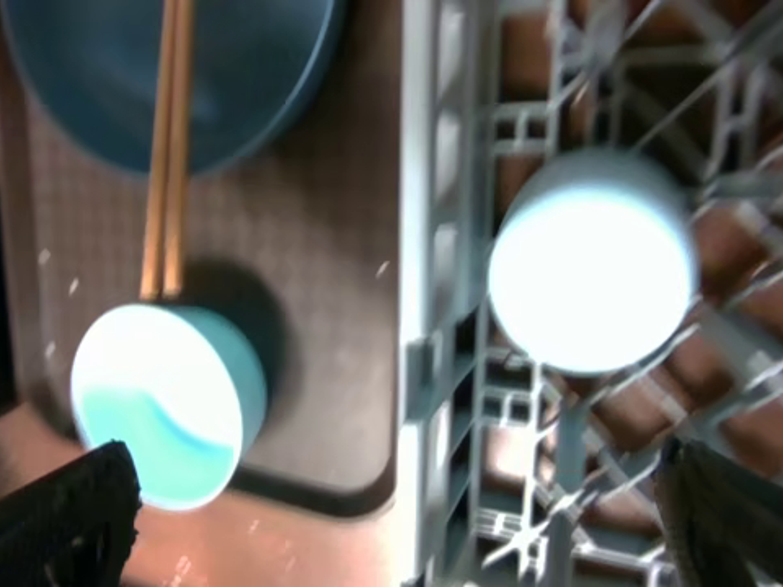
A gripper heading camera-right to come level with the light blue cup halts here. Which error is this, stopped short or overshot?
stopped short

Would pulling the light blue cup to the right bring it closer to the centre of the photo?
no

